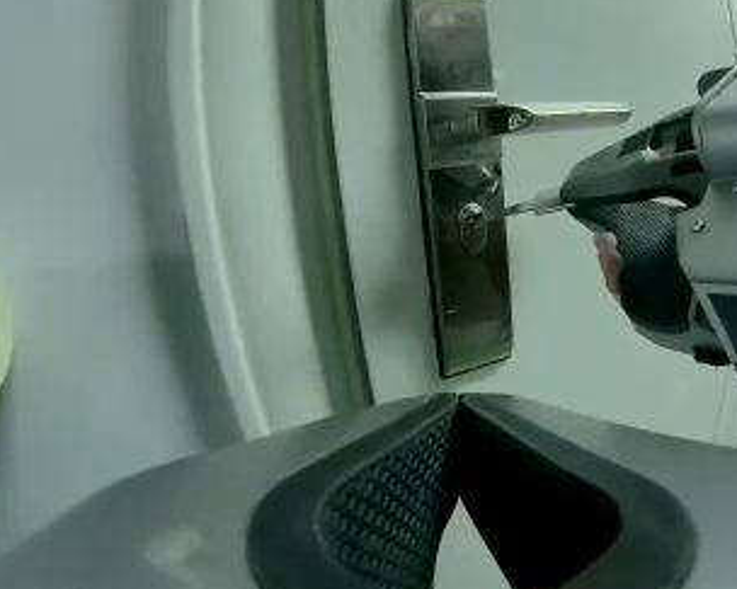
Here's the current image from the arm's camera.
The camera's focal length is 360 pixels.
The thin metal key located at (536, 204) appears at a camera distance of 0.222 meters.
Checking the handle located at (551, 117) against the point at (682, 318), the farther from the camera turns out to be the handle located at (551, 117).
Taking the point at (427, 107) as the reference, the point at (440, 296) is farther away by 0.049 meters.
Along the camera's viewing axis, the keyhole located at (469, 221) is 0.265 meters out.
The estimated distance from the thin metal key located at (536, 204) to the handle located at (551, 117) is 0.060 meters.
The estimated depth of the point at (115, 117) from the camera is 0.238 meters.
